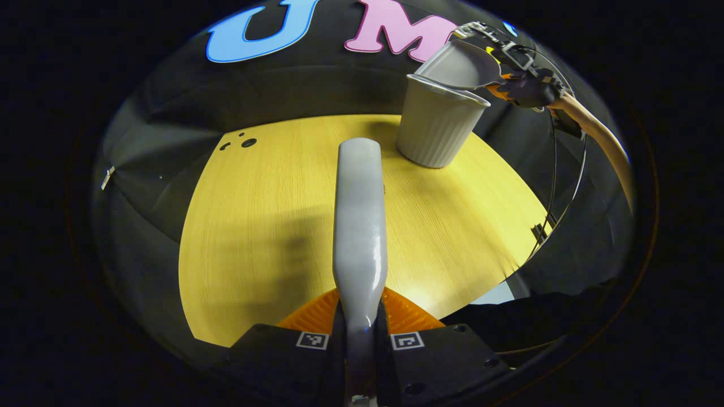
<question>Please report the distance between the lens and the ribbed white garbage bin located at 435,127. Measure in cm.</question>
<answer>~37 cm</answer>
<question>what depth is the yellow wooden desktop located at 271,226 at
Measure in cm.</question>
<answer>~33 cm</answer>
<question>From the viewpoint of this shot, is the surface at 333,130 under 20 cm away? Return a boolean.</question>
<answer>false</answer>
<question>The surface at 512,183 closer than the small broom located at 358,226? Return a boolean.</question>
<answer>false</answer>
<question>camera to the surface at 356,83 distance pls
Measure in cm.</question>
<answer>~49 cm</answer>
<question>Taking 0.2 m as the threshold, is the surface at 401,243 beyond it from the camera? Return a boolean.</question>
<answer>true</answer>
